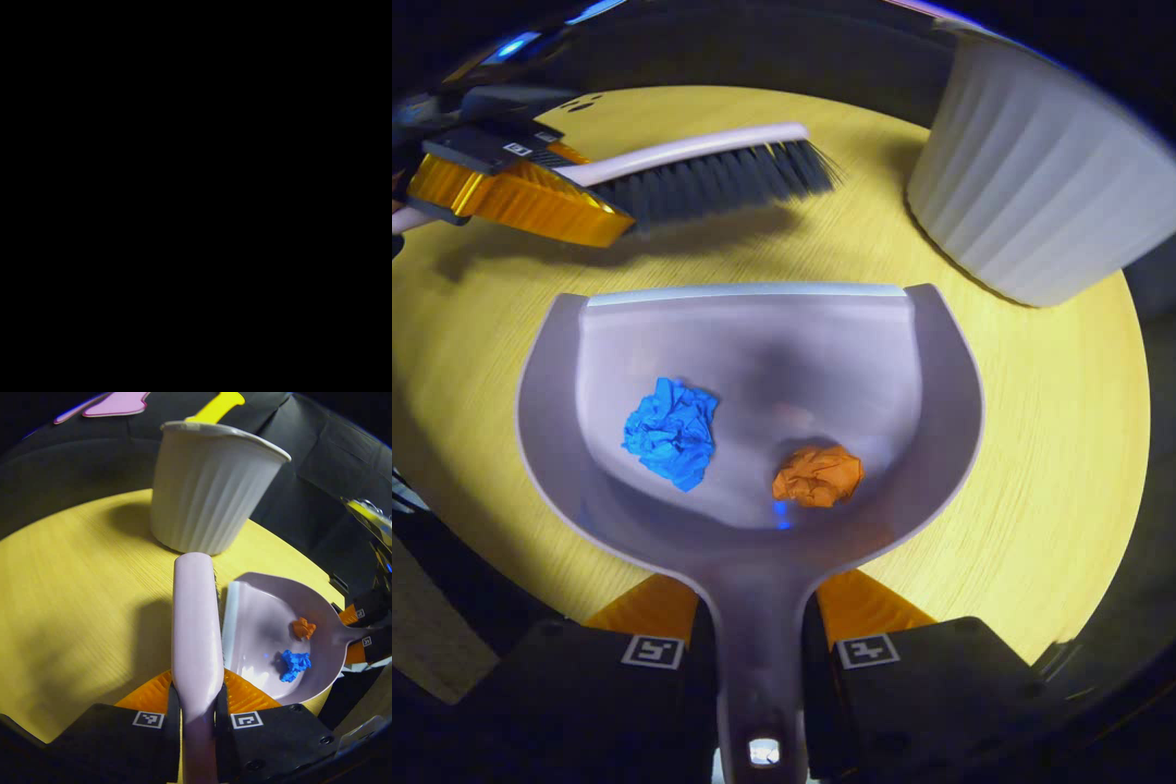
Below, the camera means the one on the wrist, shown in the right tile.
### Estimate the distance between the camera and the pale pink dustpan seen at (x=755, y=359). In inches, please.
6.9

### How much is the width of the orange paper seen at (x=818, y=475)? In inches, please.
1.6

